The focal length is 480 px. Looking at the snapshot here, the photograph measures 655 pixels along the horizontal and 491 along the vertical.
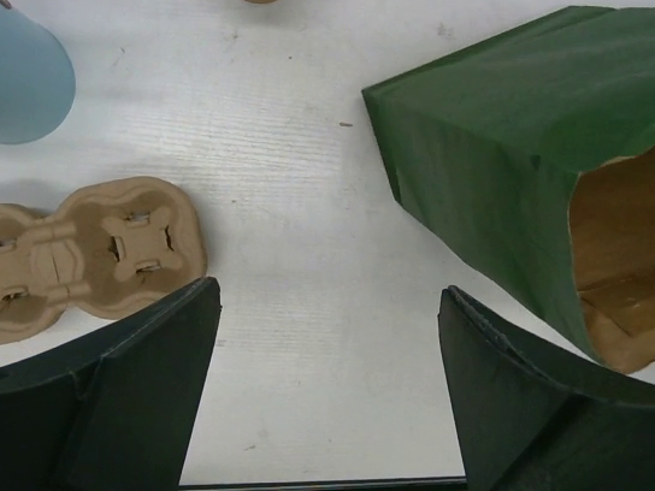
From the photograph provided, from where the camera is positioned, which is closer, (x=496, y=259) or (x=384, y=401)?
(x=496, y=259)

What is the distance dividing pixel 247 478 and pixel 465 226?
13.13 inches

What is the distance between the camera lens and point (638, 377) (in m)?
0.499

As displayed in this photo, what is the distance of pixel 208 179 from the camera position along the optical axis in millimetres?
425

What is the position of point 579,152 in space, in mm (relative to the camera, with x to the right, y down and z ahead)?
(88, -33, 161)

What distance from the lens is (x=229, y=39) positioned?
1.358 feet

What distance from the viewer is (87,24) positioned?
39.9 centimetres

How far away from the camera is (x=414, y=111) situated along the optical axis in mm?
298

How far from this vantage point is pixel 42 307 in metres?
0.368

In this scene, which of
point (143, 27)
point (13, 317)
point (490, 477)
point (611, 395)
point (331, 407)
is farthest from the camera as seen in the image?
point (331, 407)

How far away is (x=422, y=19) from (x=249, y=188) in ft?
0.734

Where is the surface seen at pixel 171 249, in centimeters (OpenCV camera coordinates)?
(-13.2, 0.3, 40.6)

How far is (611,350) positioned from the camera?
0.223m

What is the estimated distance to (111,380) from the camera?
85mm

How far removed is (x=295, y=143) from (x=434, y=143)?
0.582 ft

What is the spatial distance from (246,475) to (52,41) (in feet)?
1.361

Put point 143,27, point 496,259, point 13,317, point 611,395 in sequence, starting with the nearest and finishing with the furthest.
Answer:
point 611,395
point 496,259
point 13,317
point 143,27

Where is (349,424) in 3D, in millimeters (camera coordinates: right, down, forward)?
(22, 174, 464)

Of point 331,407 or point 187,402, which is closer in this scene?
point 187,402

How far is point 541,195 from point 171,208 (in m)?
0.286

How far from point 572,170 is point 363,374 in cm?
34.6

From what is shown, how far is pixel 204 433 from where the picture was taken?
447mm

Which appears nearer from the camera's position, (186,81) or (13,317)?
(13,317)
